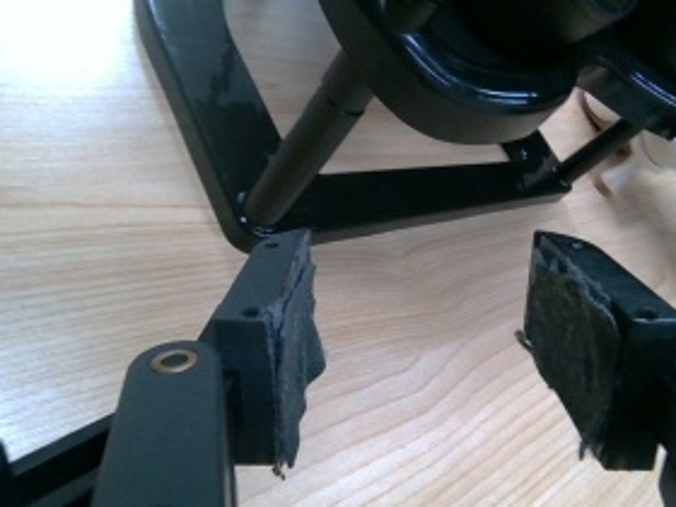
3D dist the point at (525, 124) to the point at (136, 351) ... 143 mm
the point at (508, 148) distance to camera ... 361 mm
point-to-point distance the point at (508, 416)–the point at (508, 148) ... 199 mm
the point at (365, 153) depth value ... 280 mm
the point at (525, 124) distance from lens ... 166 mm
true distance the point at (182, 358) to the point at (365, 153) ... 220 mm
